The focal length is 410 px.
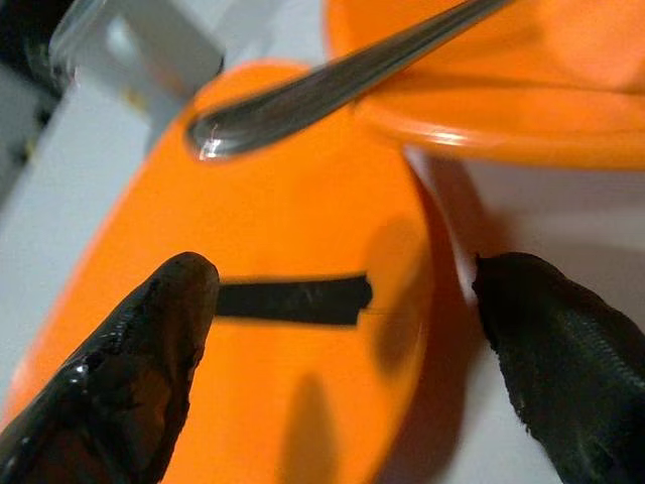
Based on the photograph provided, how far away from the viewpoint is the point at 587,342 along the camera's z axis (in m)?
0.06

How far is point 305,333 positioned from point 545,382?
7.0 centimetres

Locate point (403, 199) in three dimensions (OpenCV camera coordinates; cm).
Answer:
(2.2, -1.0, 11.1)

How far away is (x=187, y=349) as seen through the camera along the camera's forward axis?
0.261ft

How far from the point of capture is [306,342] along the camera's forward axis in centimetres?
12.4

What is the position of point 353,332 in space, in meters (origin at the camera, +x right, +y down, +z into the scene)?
(0.008, 0.026, 0.112)

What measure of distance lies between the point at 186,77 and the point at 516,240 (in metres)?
0.24

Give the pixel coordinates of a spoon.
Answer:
(333,87)

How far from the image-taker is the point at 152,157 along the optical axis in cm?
23.7

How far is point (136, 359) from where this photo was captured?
0.06 m

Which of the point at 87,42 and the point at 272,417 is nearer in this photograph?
the point at 272,417

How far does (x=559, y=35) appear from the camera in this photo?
113 millimetres

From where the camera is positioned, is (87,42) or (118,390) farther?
(87,42)

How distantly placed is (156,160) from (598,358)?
0.752 feet

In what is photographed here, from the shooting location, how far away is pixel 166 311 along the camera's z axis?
74mm

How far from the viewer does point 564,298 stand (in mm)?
69

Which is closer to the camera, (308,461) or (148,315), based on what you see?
(148,315)
